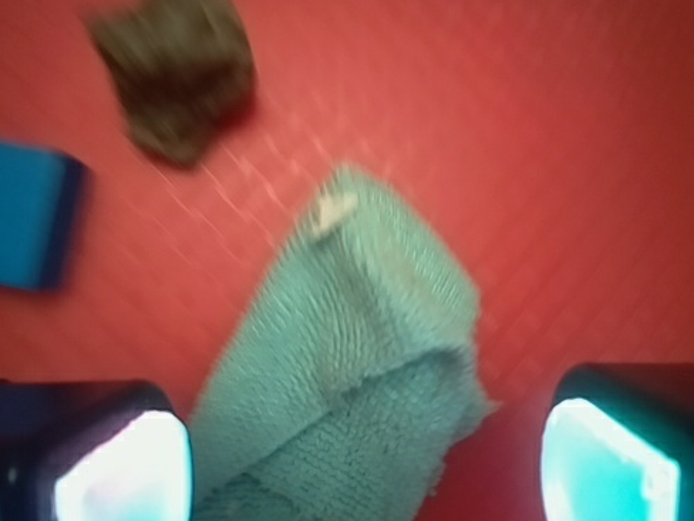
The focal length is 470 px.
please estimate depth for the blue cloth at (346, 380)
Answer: 9.7cm
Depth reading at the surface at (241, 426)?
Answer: 9.9cm
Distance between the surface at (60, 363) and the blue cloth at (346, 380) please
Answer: 6.2cm
